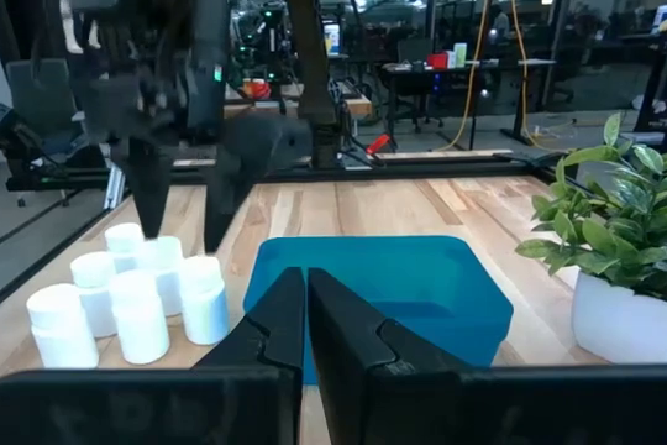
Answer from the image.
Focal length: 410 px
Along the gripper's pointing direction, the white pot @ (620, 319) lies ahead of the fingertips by 14.7 centimetres.
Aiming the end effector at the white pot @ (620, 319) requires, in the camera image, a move down.
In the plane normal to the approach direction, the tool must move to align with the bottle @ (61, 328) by 17.4 centimetres left and 12.9 centimetres down.
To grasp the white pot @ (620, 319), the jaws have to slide right.
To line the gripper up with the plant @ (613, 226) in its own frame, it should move 22.7 centimetres right and 4.7 centimetres down.
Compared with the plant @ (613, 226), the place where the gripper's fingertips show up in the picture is lower.
